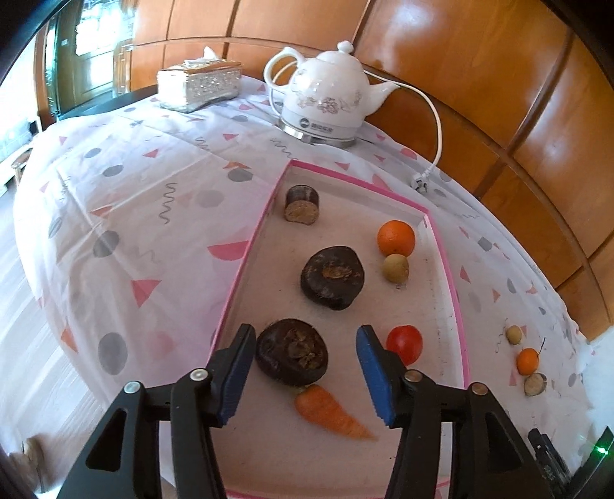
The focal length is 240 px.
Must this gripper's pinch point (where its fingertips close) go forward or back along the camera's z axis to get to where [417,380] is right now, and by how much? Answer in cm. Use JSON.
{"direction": "back", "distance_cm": 6.1}

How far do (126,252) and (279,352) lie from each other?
6.15 inches

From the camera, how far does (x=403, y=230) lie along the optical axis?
210 millimetres

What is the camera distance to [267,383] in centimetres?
13.6

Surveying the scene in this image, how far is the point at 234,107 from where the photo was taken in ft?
1.304

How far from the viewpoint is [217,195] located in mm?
231

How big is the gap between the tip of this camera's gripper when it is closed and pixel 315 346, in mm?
16

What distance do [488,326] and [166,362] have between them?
34.7cm

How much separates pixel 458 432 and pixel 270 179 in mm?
284

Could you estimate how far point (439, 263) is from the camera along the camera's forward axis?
0.223 m

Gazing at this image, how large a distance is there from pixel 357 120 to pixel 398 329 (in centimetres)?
34.9

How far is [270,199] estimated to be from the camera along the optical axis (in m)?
0.199

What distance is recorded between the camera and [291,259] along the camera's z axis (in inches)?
7.86

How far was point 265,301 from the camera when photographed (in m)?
0.171

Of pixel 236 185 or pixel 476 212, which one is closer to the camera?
pixel 236 185

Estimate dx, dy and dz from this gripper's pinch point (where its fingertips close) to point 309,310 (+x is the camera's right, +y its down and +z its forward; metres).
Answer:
(0.004, -0.002, 0.045)

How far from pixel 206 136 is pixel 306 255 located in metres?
0.266

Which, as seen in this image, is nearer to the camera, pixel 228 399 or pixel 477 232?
pixel 228 399

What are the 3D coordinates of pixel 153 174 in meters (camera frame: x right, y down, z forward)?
(-0.185, -0.113, 0.229)

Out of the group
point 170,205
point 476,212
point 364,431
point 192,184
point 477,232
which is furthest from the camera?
point 476,212

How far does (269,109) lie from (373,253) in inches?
15.60

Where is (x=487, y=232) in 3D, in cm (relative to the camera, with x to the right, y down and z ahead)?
(37.2, -7.2, 36.9)

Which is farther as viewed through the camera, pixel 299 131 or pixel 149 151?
pixel 299 131

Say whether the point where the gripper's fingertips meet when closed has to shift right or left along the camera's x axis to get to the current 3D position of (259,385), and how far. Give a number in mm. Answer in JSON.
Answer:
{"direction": "left", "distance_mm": 28}

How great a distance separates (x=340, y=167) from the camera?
0.324m

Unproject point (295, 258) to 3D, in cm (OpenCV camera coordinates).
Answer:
(-0.8, -0.8, 20.1)

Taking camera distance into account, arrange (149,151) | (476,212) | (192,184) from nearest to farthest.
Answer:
1. (192,184)
2. (149,151)
3. (476,212)
